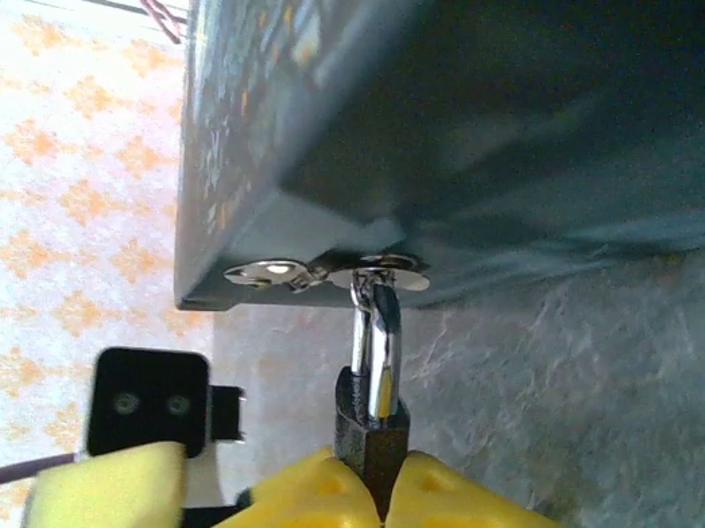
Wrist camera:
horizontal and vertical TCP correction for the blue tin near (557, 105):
right: 14 mm, then up: 67 mm
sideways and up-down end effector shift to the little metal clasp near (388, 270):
left: 0 mm, then up: 35 mm
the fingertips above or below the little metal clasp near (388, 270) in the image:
below
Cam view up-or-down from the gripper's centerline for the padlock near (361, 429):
up
